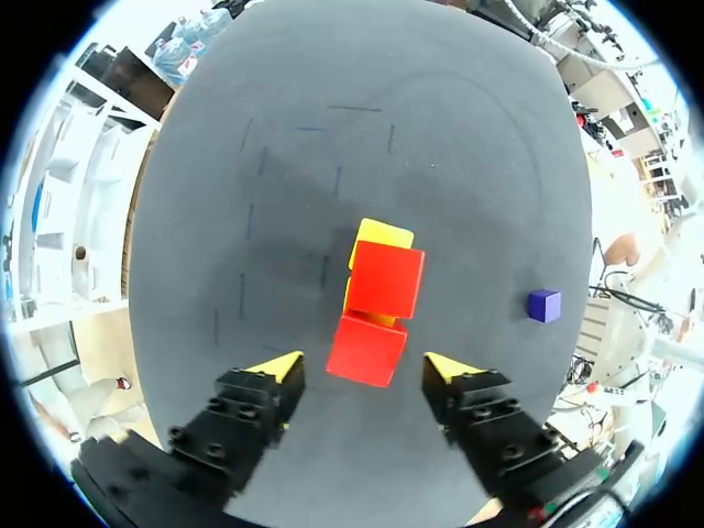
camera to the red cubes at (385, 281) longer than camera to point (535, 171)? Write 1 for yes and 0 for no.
0
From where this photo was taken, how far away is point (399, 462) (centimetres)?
22.2 centimetres
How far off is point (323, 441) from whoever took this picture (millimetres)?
219 millimetres
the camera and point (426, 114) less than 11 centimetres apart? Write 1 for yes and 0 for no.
0
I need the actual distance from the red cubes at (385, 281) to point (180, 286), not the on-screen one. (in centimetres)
25.0 centimetres
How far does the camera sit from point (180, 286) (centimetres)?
21.0 centimetres
